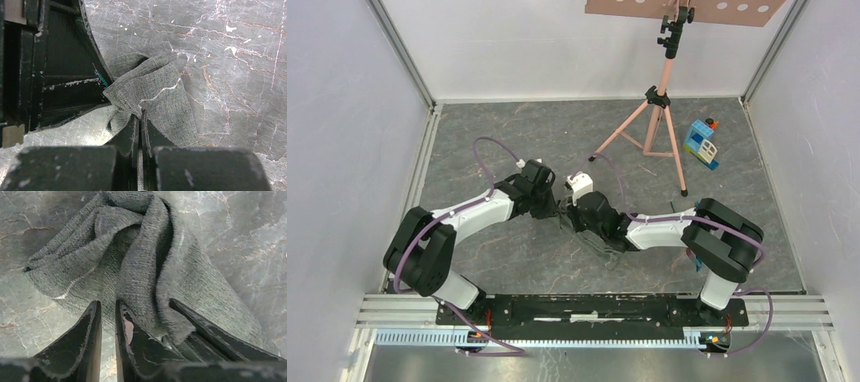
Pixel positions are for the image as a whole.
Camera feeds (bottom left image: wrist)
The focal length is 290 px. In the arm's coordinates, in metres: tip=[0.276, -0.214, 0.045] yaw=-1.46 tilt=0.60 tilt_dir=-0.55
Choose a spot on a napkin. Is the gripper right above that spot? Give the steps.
Napkin: at (124, 257)
Spot straight below the gripper: (85, 280)
Gap right in the image: about 0.012 m
Gap up in the image: about 0.025 m
Image right, in the arm's axes = (cos(yaw), sin(yaw)) = (cos(-1.46), sin(-1.46)) = (0.111, -0.994)
Image up, in the arm's axes = (-sin(yaw), cos(yaw)) = (0.994, 0.111)
Move = gap right * image right + gap up * image up = 0.012 * (0.111, -0.994) + 0.025 * (0.994, 0.111) = (0.026, -0.009) m
New position = tip + move = (0.276, -0.214) + (0.026, -0.009) = (0.302, -0.223) m
Length of the move = sqrt(0.026^2 + (-0.009)^2) = 0.028 m
Lined up (within 0.02 m)? 0.028 >= 0.02, so no
